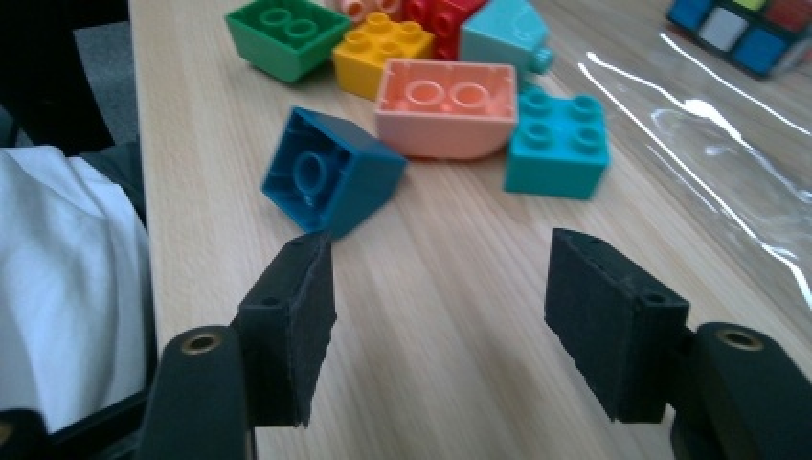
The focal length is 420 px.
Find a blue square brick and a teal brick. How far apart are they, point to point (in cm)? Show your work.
Blue square brick: at (334, 177), depth ≈ 13.2 cm
Teal brick: at (560, 148), depth ≈ 13.7 cm
Gap in the image plane ≈ 7.4 cm
Depth gap = 13.7 - 13.2 = 0.5 cm
Distance = √(gap in the image plane² + depth gap²) = √(7.4² + 0.5²) = 7.4 cm
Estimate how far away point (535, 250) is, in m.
0.14
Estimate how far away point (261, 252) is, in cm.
13.9
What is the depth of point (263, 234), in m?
0.14
